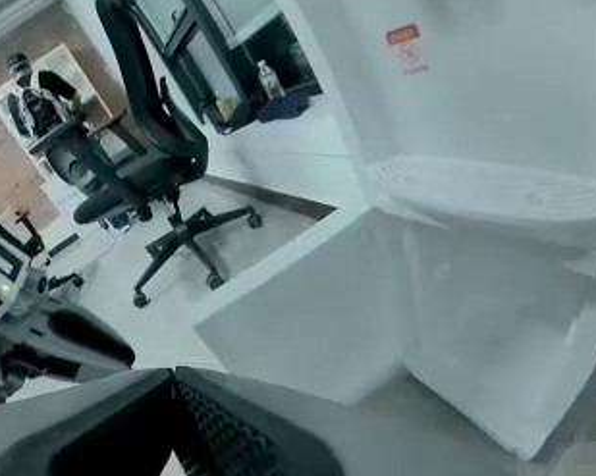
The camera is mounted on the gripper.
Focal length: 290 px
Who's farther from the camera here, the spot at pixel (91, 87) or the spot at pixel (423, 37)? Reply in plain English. The spot at pixel (91, 87) is deeper.
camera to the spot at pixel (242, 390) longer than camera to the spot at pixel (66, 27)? No
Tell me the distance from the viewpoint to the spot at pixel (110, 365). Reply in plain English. Maybe 202mm.
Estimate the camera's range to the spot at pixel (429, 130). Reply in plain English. Looks like 286mm.
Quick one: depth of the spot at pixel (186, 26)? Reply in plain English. Depth: 1425mm.
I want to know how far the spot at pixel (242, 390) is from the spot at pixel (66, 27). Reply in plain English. Just about 3736mm.
